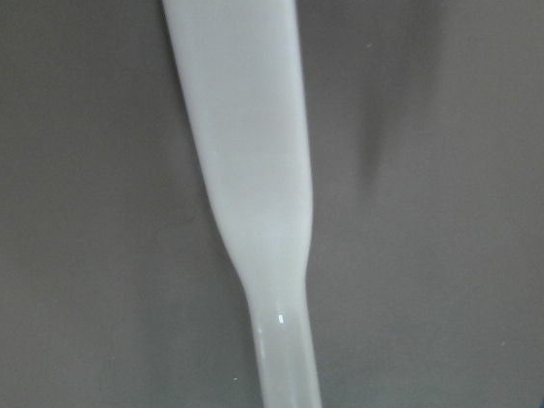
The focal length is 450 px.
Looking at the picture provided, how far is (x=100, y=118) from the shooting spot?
203mm

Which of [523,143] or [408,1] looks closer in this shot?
[408,1]

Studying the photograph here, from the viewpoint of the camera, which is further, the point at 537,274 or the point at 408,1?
the point at 537,274

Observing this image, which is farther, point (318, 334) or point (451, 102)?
point (318, 334)

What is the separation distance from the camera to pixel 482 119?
0.213 metres

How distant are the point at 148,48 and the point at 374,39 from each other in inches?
3.83

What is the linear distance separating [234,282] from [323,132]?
9.4cm

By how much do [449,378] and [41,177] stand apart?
26.2 cm

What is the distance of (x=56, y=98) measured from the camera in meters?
0.198

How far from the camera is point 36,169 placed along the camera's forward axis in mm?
211

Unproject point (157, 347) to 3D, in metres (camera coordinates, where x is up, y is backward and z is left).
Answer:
(-0.083, -0.259, 0.066)

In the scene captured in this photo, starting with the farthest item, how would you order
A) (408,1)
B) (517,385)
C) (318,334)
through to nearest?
(517,385), (318,334), (408,1)

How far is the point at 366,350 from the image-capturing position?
26.9 cm

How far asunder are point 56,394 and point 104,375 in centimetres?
3.4

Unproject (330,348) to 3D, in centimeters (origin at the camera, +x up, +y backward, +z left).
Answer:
(-8.6, -26.6, -3.5)

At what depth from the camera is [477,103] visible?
210 mm

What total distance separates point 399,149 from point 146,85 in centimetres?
12.1

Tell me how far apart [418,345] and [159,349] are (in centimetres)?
15.3

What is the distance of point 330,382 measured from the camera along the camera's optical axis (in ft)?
0.912

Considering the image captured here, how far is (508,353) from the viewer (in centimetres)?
27.6

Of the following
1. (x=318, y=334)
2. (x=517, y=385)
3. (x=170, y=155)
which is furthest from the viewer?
(x=517, y=385)

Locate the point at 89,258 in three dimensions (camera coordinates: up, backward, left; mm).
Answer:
(-28, -232, 94)

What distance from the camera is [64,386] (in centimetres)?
26.7
